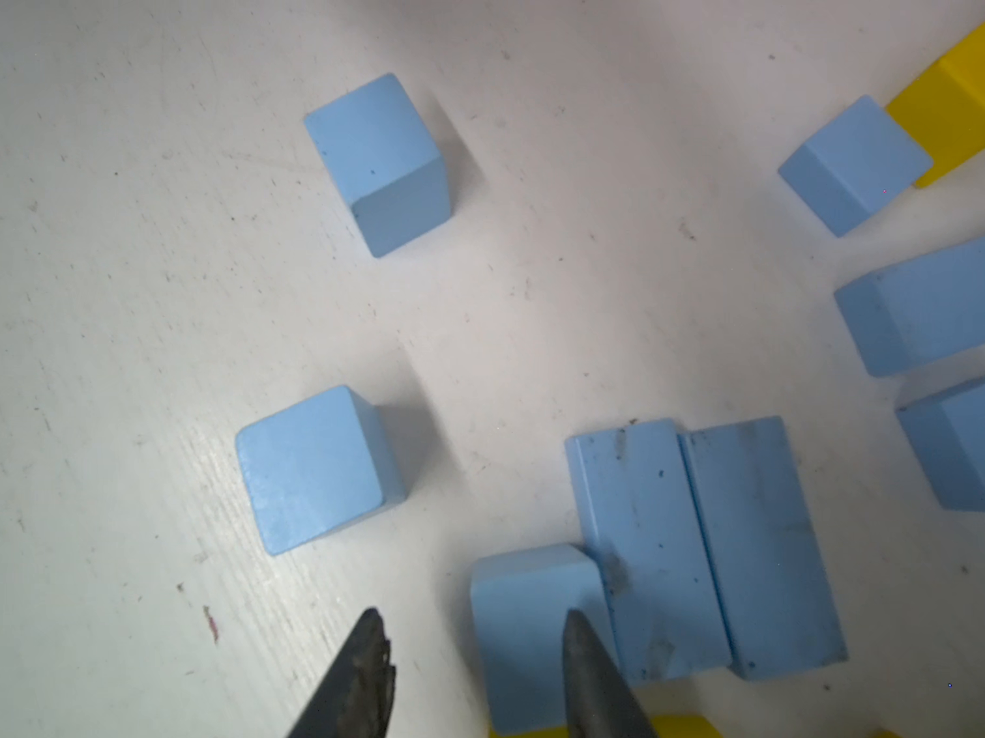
**Looking at this frame, how far are the fingertips from the blue brick located at (626,468)? Answer in inches. Answer in JSON.**
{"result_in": 2.3}

**How far left or right, up or down, and forward or back must the fingertips move to reach the blue cube located at (375,142)? Answer in inches. Answer in JSON. Positive means right and down and forward.**
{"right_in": -1.2, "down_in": -3.6, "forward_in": 3.0}

**Side offset from my fingertips to the striped yellow block located at (978,90)? Answer in inches. Answer in JSON. Use signs: + is right.**
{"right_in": 5.8}

**Where does the striped yellow block located at (978,90) lie vertically with respect to the gripper's line of approach, according to the wrist camera? Answer in inches. Answer in JSON. Count down as positive.**
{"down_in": -4.1}

**Is the gripper going to be short of the striped yellow block located at (978,90) even after moving 2 inches in the direction it points? Answer in JSON.**
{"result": true}

